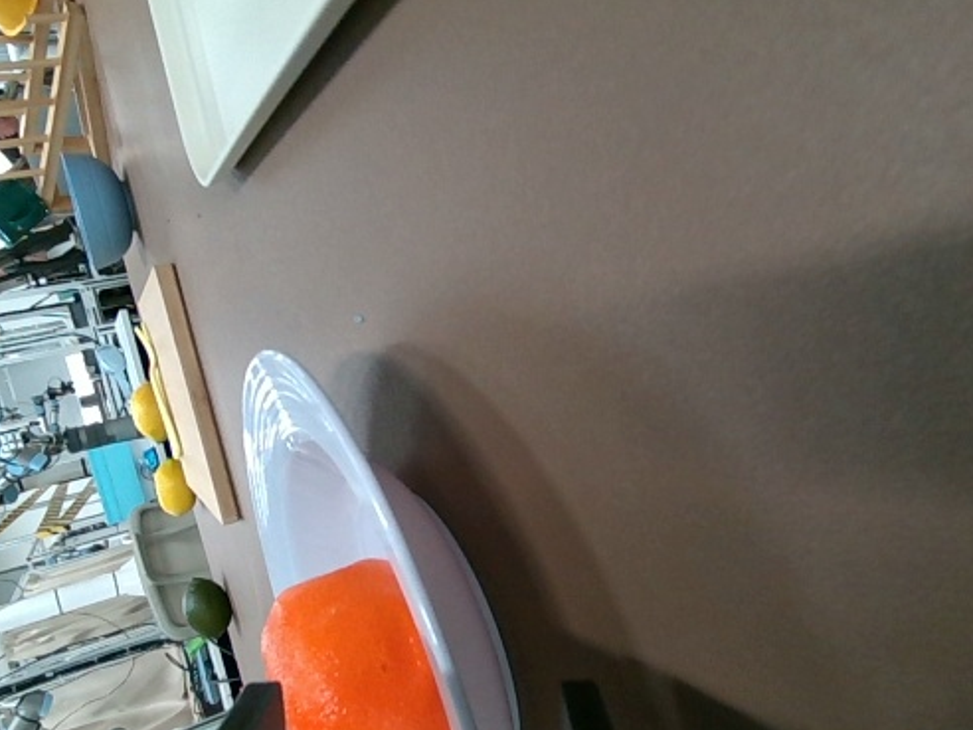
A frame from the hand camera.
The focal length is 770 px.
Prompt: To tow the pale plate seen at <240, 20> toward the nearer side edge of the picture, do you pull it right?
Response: no

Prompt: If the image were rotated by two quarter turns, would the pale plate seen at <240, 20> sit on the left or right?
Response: right

